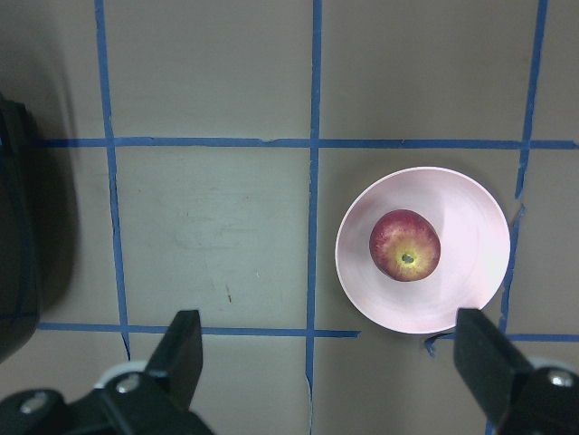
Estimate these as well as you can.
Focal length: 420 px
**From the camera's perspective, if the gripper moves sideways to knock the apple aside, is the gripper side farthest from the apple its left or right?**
Left.

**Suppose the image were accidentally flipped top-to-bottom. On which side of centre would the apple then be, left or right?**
Right.

